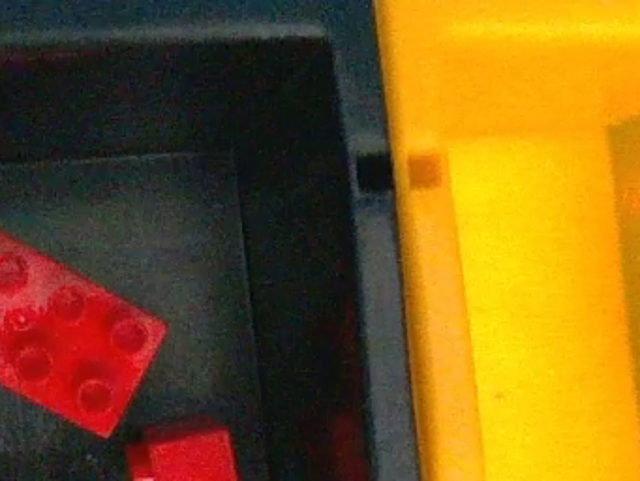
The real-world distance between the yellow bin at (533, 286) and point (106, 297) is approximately 13 centimetres.
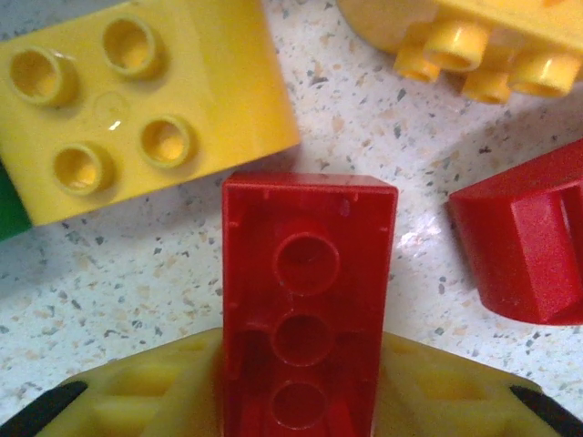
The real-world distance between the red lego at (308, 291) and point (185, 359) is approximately 3 centimetres.
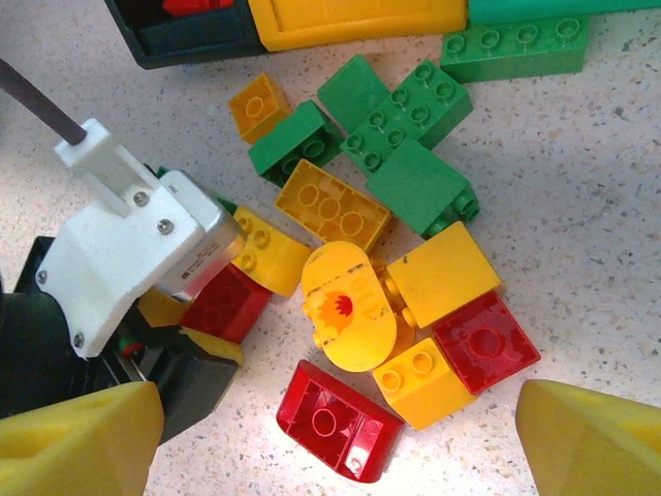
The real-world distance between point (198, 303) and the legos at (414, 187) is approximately 14 centimetres.
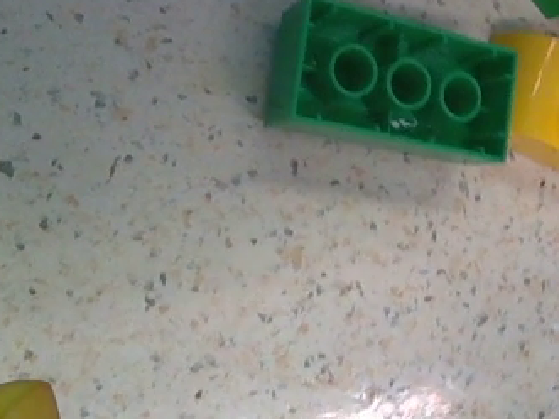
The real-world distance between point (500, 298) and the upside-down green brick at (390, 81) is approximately 8 centimetres.
